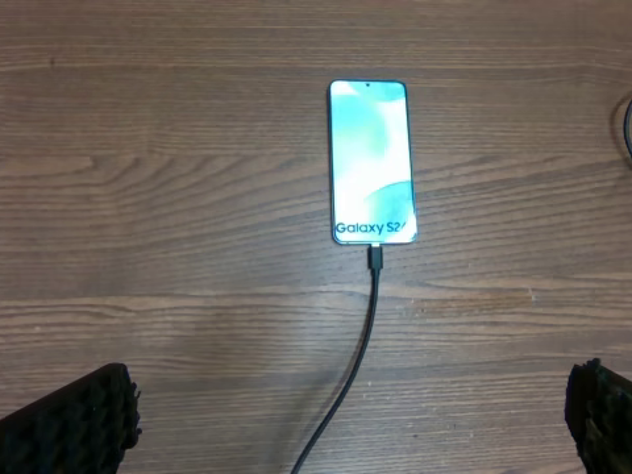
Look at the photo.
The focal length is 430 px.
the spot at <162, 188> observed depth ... 38.4 centimetres.
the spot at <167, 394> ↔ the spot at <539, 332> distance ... 32.7 centimetres.
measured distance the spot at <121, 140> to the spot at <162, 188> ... 5.9 centimetres.
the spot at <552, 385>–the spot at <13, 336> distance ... 45.6 centimetres.
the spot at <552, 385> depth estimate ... 36.9 centimetres.
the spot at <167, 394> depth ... 35.1 centimetres.
